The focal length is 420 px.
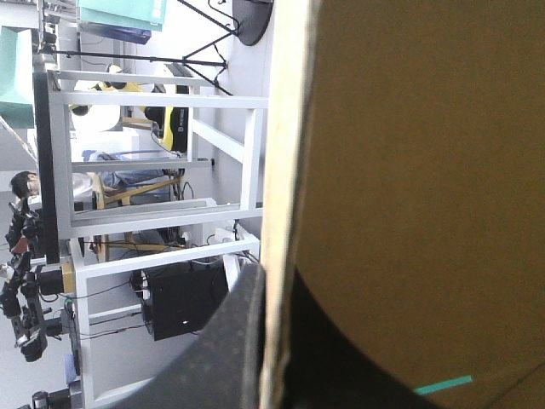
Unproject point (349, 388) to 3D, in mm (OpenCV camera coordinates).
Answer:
(12, 30, 63)

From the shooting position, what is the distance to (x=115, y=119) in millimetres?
4864

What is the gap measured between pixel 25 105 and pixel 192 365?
2.732 metres

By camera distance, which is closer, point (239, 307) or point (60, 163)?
point (239, 307)

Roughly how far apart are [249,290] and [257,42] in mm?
2811

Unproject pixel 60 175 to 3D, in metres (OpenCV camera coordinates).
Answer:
(-1.052, -0.042, 2.140)

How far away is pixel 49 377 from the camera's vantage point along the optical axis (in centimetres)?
285.3

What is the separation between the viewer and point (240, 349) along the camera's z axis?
75 millimetres

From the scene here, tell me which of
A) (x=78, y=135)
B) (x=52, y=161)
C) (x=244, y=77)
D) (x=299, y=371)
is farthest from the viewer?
(x=78, y=135)

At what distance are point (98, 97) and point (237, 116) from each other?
1.087m

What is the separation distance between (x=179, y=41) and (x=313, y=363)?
13.498ft

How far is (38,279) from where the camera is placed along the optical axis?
228.5cm

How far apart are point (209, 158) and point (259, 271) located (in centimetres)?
351.1

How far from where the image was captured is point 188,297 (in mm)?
2670

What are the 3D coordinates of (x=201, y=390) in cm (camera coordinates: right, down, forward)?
(-1.0, 3.0, 6.2)

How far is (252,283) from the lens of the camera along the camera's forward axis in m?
0.102

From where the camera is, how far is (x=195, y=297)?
2685mm

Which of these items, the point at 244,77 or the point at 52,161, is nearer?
the point at 52,161

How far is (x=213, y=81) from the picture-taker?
3.291 m

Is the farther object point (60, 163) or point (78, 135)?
point (78, 135)

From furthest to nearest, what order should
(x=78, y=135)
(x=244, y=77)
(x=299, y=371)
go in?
(x=78, y=135) → (x=244, y=77) → (x=299, y=371)

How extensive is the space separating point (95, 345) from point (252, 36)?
2360 mm

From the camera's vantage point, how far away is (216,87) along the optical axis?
322.7 centimetres
